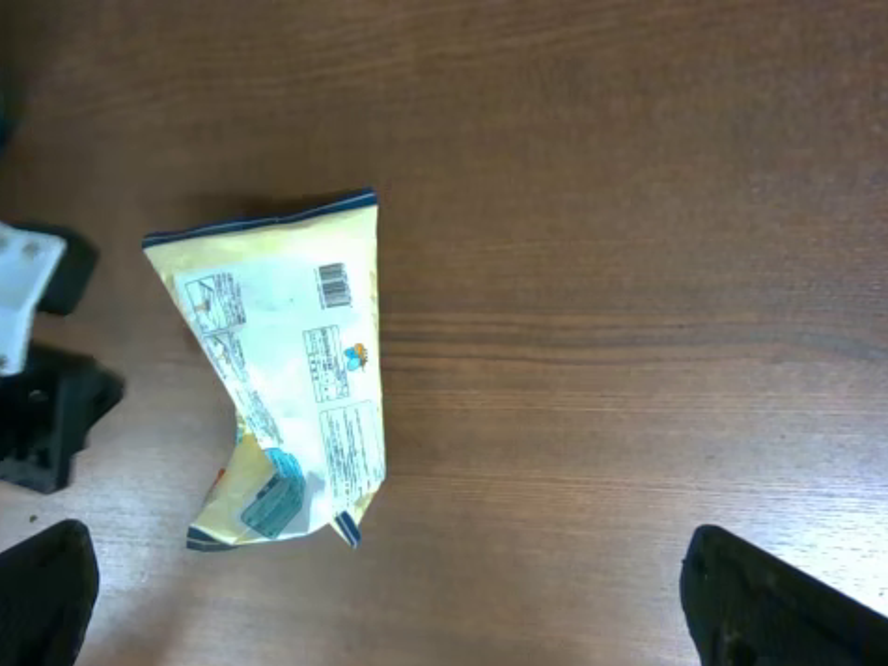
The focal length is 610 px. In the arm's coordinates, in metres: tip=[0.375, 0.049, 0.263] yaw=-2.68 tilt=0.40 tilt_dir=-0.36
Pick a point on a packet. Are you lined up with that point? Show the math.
Packet: pixel (269, 278)
Where the gripper would land: (516, 331)
Gap right in the image: about -0.122 m
Gap up in the image: about 0.031 m
Image right, in the arm's axes = (cos(yaw), sin(yaw)) = (cos(-2.68), sin(-2.68)) = (-0.895, -0.445)
Image up, in the arm's axes = (-sin(yaw), cos(yaw)) = (0.445, -0.895)
Move = gap right * image right + gap up * image up = -0.122 * (-0.895, -0.445) + 0.031 * (0.445, -0.895) = (0.123, 0.027) m
New position = tip + move = (0.375, 0.049) + (0.123, 0.027) = (0.498, 0.076) m
Distance to move = sqrt(0.123^2 + 0.027^2) = 0.126 m
Lined up (within 0.02 m)? 0.126 >= 0.02, so no
